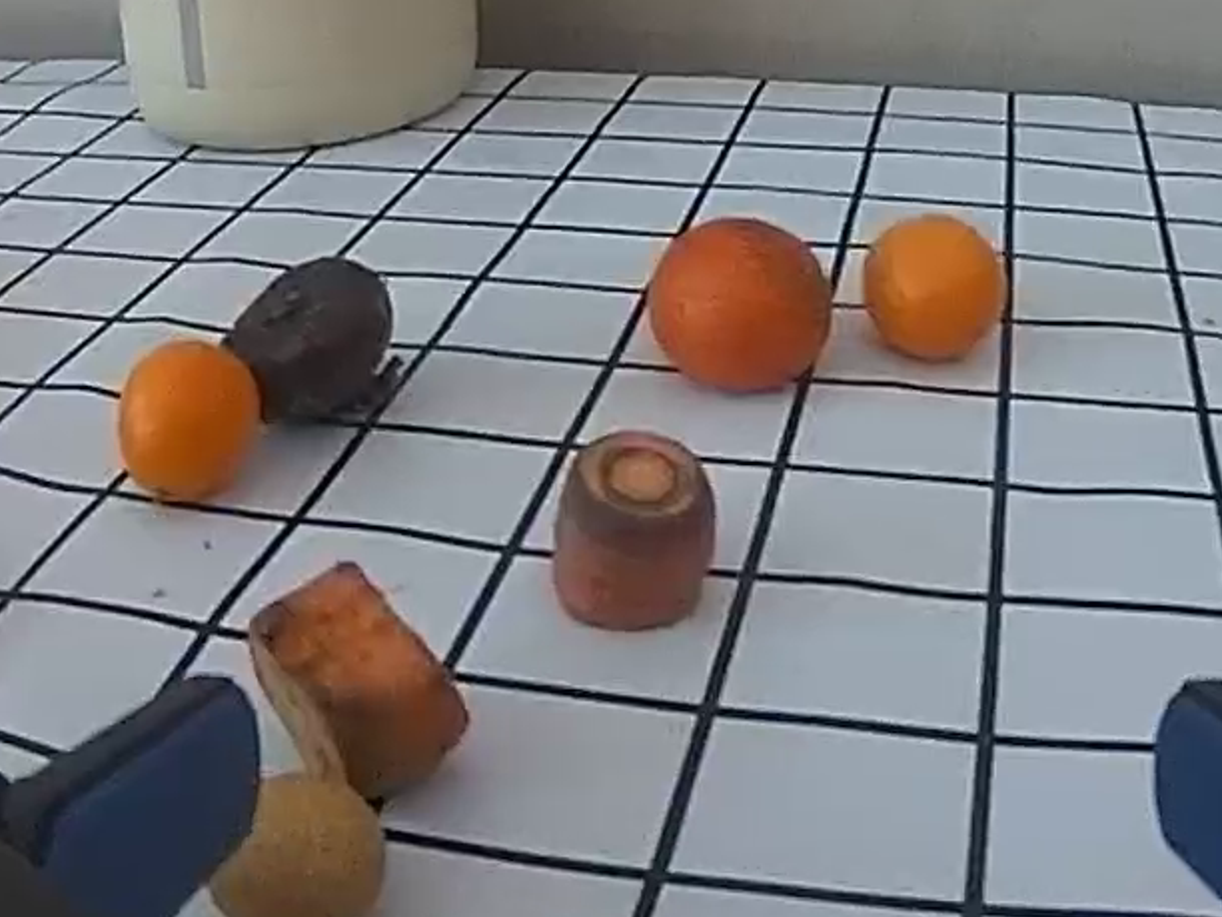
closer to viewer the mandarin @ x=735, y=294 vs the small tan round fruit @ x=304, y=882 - the small tan round fruit
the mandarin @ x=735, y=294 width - 4.1 cm
